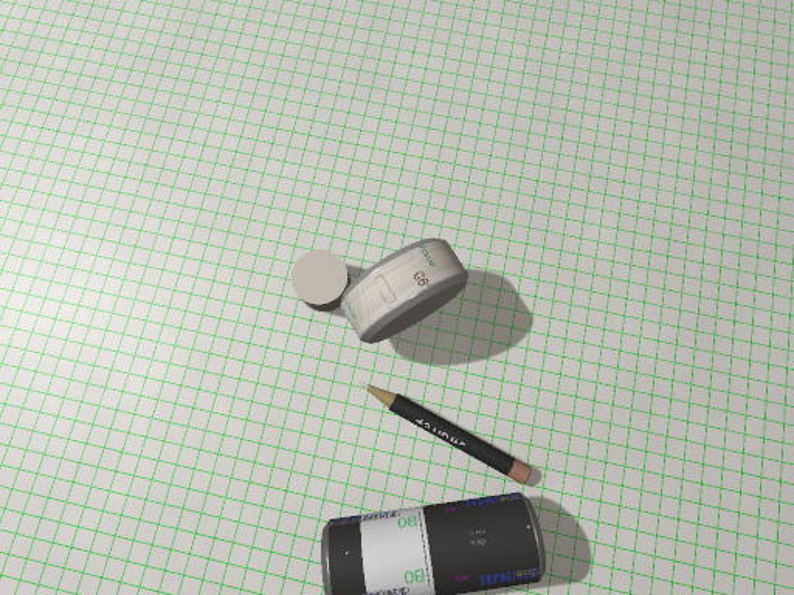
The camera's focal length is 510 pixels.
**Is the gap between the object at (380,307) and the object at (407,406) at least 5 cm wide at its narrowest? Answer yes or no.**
no

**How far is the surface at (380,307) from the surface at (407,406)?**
9 cm

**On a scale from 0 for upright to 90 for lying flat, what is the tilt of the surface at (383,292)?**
68 deg

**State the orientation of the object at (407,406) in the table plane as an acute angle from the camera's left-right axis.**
29 deg

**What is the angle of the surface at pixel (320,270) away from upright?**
90 deg

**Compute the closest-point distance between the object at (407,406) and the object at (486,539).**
1 cm

